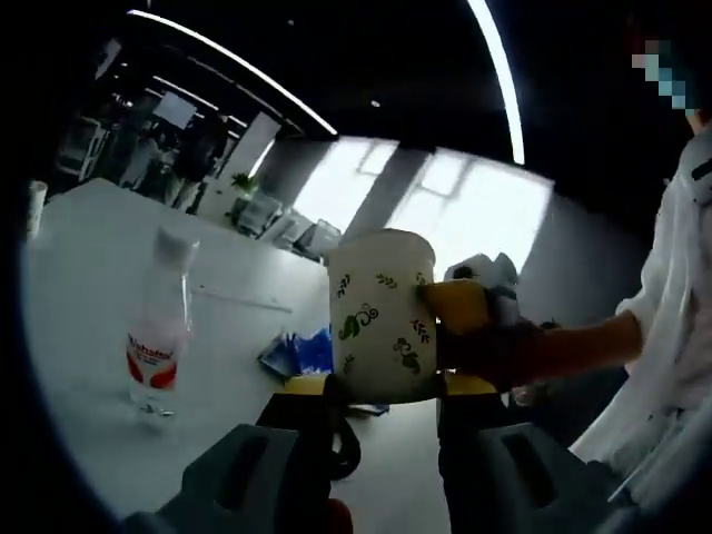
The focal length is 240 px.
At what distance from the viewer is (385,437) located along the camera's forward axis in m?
0.29

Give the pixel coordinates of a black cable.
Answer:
(343,439)

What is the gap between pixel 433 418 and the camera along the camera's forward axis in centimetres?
40.1

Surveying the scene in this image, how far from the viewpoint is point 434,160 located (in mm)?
2862

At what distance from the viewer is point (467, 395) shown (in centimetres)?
8.0

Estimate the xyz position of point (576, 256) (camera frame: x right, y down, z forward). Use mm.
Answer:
(2050, -181, 1796)

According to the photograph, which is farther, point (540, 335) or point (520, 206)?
point (520, 206)

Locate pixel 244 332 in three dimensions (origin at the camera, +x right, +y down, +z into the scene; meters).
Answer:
(-0.228, 0.098, 0.344)

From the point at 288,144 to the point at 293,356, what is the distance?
20.099 ft

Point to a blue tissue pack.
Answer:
[302, 354]

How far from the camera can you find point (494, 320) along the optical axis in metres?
0.13

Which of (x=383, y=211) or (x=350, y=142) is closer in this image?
(x=383, y=211)

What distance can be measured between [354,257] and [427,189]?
2.97m

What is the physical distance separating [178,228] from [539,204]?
9.648 ft

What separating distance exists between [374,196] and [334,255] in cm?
322.3

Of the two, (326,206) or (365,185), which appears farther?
(326,206)

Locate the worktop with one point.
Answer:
(78,278)

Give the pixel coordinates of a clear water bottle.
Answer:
(155, 328)

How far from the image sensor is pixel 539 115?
4.854 feet

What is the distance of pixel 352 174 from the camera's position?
141.99 inches

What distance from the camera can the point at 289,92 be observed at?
2989mm
